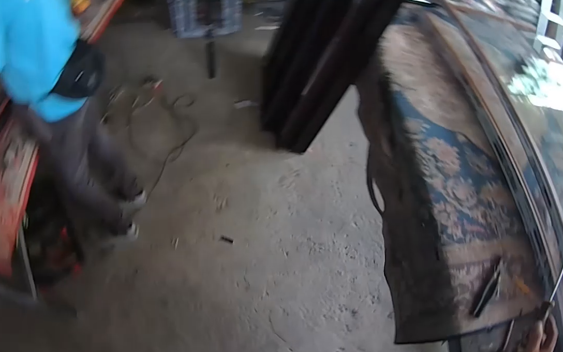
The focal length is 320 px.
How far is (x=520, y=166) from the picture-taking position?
847mm

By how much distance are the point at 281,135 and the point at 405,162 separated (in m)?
0.875

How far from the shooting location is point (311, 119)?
1551 millimetres

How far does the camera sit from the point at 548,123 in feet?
3.307

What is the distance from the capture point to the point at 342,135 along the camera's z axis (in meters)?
1.844

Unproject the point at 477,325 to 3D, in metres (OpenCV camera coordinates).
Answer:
(0.483, 0.396, 0.627)

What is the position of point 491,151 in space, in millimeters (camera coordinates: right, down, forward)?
(715, -58, 918)

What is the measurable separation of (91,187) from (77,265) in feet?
1.574

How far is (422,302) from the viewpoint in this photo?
2.542 feet

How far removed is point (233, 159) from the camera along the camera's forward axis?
168.0cm

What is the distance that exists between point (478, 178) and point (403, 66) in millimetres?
516

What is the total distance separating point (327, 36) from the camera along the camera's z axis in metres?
1.262

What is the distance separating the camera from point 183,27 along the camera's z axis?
2327 mm

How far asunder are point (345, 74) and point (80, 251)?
1530 mm

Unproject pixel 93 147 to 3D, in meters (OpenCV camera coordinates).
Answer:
(-0.720, -0.087, 1.071)

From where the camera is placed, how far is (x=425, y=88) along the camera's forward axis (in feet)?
3.488
